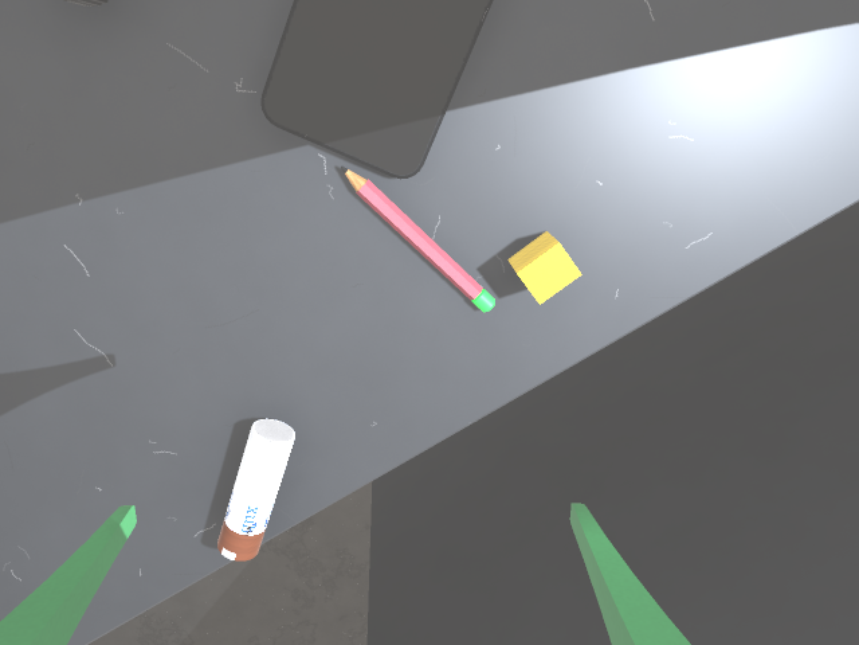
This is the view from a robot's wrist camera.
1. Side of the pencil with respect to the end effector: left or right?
Right.
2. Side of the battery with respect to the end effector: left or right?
Left.
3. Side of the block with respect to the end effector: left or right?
Right.
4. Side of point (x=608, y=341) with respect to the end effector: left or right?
Right.
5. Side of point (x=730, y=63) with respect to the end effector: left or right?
Right.
